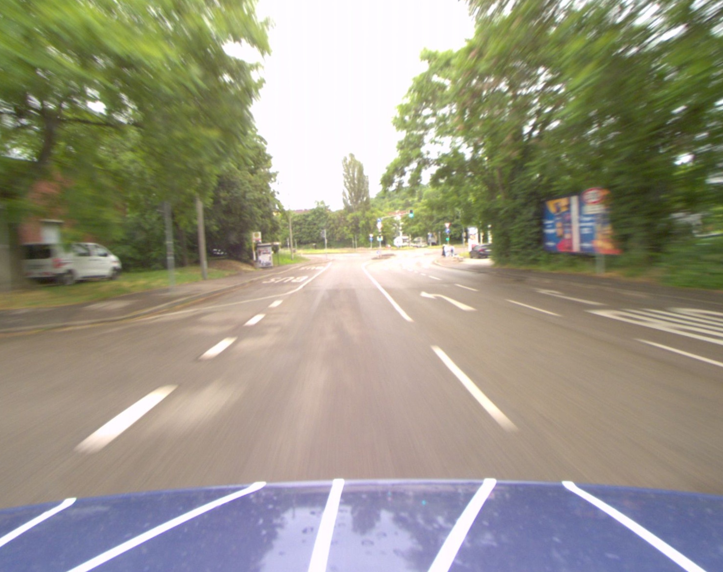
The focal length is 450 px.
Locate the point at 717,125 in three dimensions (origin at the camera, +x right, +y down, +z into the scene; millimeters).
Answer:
(11369, -5162, 14638)

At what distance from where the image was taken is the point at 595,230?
18815 millimetres

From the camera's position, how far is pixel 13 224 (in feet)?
35.6

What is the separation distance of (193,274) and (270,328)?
17.4 m

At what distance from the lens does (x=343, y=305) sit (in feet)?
42.6

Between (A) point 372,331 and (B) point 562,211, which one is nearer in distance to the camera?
(A) point 372,331

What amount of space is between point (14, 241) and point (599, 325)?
15262mm

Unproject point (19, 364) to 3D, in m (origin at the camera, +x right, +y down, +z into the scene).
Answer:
(-5.33, 1.22, 6.80)

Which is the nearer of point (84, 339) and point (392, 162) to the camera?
point (84, 339)

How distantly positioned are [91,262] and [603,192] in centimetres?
2091

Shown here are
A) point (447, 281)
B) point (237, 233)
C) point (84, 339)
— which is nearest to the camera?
point (84, 339)

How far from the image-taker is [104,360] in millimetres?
7052

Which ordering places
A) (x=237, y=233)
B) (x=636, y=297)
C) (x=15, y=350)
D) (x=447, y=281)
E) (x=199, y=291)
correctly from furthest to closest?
(x=237, y=233) → (x=447, y=281) → (x=199, y=291) → (x=636, y=297) → (x=15, y=350)

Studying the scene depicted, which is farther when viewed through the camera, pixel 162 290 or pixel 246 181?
pixel 246 181

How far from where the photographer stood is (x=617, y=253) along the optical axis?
1725 cm

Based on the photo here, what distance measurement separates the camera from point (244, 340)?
334 inches

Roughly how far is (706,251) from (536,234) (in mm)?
12917

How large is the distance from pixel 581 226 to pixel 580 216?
0.48m

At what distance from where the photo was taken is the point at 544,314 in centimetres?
1063

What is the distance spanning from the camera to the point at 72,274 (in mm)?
18133

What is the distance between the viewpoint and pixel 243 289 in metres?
19.9

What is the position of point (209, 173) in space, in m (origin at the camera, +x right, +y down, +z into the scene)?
(-5.38, -3.97, 15.28)

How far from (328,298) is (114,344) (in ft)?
25.6
